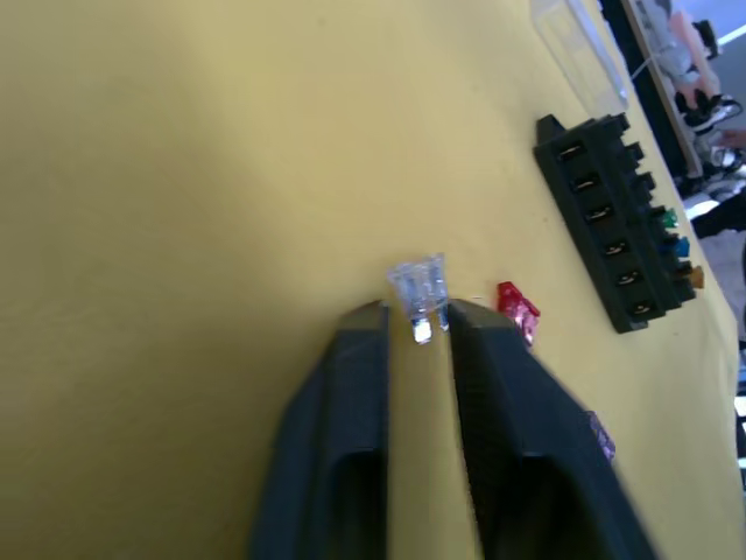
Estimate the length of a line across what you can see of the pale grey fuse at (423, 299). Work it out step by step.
Actual size ≈ 1.7 cm
Edges: (413, 261), (432, 332)
Size in the image = √((432 - 413)² + (332 - 261)²) = 73 px
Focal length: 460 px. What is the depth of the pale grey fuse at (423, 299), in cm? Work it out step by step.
Depth = focal length · actual size / size in the image = 460 · 1.7 / 73 = 10.7 cm
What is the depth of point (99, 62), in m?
0.075
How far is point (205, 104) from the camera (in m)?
0.087
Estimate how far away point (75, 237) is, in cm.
6.6
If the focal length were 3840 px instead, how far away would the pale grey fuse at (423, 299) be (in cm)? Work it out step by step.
Depth = focal length · actual size / size in the image = 3840 · 1.7 / 73 = 89.4 cm
